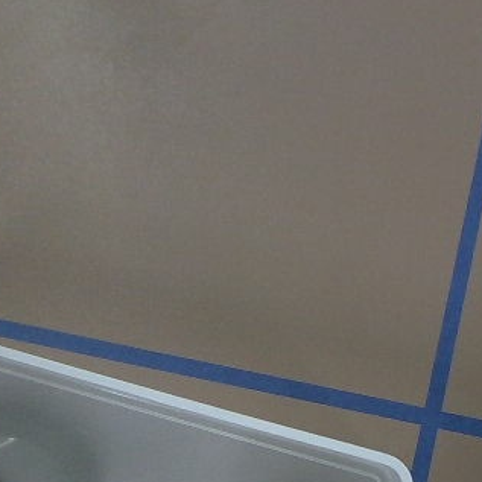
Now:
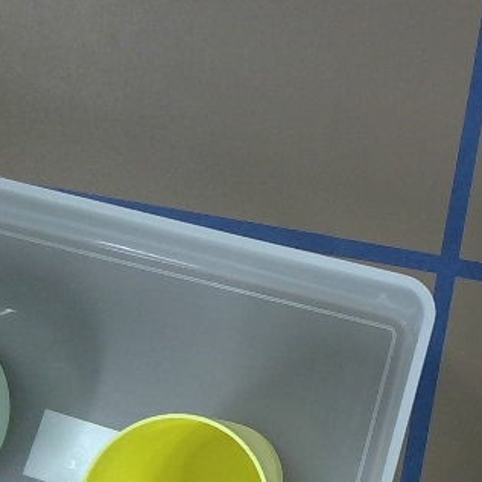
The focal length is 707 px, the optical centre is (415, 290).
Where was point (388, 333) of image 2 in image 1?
[372, 481]
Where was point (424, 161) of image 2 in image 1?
[413, 318]
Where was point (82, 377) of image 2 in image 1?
out of view
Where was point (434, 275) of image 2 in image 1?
[418, 427]
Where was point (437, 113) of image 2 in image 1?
[425, 274]
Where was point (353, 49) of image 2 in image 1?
[351, 213]
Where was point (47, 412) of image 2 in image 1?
out of view
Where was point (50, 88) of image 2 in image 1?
[71, 240]
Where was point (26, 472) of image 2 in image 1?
out of view
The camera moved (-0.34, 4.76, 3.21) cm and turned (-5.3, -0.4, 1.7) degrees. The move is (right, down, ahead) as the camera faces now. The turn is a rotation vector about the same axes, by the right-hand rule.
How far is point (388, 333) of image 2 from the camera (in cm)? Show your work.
Same point in image 1: (372, 481)
Lens distortion: small
Corrected for the turn = (372, 481) rotated by (5.3, 0.4, -1.7) degrees = (382, 413)
Disparity in y = 413 - 333 = 80 px
Pixels from centre = 413 - 290 = 123 px
Depth = (focal length · move down - pixels from centre · move ahead) / disparity = (707 · 4.76 - 123 · 3.21) / 80 = (3365.32 - 394.83) / 80 = 2970.49 / 80 = 37.1 cm
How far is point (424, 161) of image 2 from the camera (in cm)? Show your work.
Same point in image 1: (413, 318)
Lens distortion: small
Corrected for the turn = (413, 318) rotated by (5.3, 0.4, -1.7) degrees = (418, 253)
Disparity in y = 253 - 161 = 92 px
Pixels from centre = 253 - 290 = -37 px
Depth = (focal length · move down - pixels from centre · move ahead) / disparity = (707 · 4.76 - (-37) · 3.21) / 92 = (3365.32 - (-118.77)) / 92 = 3484.09 / 92 = 37.9 cm
